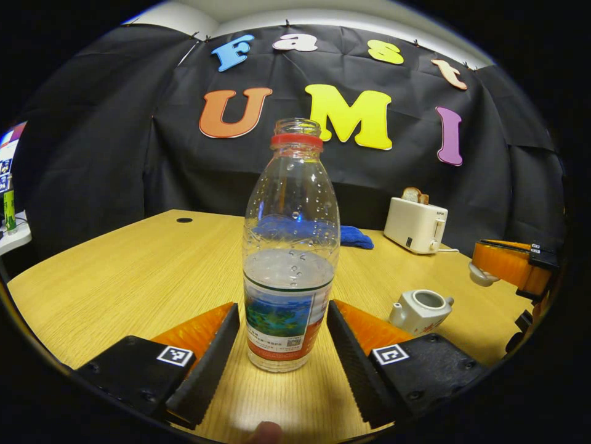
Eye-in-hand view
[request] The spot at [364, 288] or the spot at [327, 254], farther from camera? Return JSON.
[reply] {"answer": "spot at [364, 288]"}
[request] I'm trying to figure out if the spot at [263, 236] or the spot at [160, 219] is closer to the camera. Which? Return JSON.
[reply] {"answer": "spot at [263, 236]"}
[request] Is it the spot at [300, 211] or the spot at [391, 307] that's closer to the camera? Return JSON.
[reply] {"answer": "spot at [300, 211]"}
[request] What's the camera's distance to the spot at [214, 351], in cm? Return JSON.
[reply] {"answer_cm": 7}
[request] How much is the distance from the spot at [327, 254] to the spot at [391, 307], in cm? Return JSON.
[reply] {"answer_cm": 20}
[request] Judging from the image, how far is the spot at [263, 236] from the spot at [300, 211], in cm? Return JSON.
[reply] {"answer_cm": 2}
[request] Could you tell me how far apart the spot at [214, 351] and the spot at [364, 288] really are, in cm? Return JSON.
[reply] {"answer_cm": 24}
